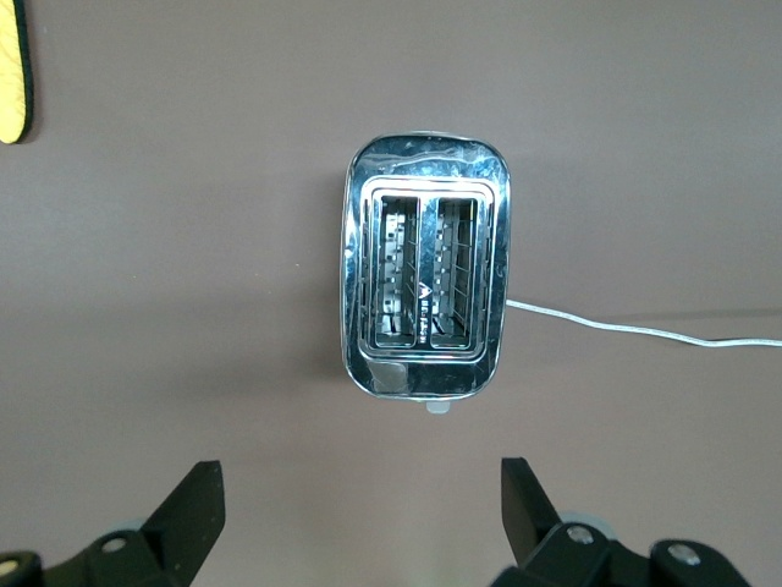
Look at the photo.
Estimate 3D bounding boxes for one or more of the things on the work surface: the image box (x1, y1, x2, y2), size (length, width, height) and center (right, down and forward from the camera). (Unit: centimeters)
silver metal toaster: [341, 132, 511, 412], [26.7, 15.0, 18.2], [2.9, -2.1, 52.6] cm

